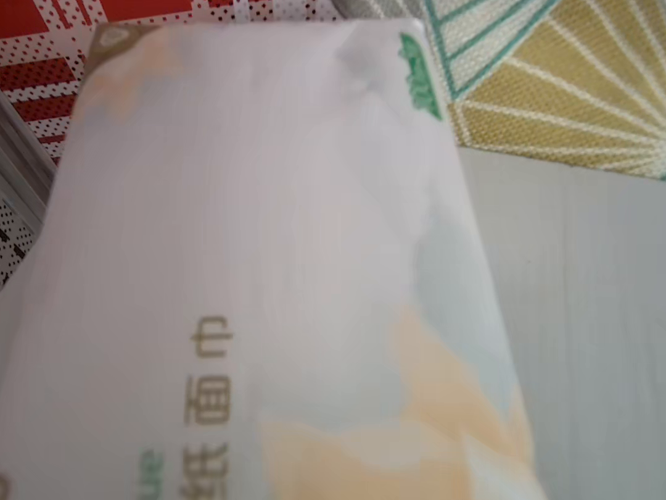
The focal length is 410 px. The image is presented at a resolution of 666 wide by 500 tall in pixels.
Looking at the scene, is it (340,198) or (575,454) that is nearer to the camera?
(340,198)

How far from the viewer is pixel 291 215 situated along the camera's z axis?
0.254 feet

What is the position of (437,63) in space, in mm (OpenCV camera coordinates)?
(35, -61, 155)

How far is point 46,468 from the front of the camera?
0.177ft

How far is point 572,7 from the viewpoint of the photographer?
0.491 feet

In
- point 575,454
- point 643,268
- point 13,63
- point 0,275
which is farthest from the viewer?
point 0,275

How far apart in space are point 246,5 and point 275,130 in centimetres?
28.6

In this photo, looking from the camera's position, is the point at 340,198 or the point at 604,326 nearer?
the point at 340,198

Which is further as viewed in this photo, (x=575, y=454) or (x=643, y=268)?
(x=643, y=268)

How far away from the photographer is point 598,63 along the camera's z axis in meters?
0.154

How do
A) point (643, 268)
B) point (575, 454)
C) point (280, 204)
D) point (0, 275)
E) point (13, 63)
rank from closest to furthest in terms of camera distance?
1. point (280, 204)
2. point (575, 454)
3. point (643, 268)
4. point (13, 63)
5. point (0, 275)

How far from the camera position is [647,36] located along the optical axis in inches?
6.00

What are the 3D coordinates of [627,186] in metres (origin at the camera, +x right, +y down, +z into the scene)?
(0.097, -0.020, 0.158)

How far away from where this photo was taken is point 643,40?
152 mm

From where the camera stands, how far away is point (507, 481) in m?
0.065

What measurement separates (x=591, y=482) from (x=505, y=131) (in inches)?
4.24

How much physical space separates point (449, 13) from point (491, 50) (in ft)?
0.060

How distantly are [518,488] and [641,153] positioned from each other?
14.0cm

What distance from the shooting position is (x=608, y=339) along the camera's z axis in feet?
0.423

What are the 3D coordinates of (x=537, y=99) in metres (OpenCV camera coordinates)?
(0.069, -0.049, 0.158)

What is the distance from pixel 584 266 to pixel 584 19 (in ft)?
0.248

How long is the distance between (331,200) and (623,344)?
0.323 feet

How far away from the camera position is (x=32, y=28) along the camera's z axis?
0.957 feet
